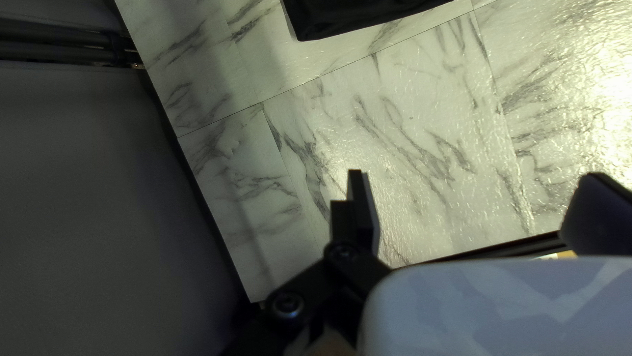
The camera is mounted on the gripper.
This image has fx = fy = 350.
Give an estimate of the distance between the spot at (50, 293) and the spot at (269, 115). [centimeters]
33.8 cm

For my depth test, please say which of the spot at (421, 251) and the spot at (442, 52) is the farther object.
the spot at (421, 251)

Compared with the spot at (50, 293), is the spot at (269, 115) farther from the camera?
yes

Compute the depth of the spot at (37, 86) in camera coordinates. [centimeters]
41.9 cm

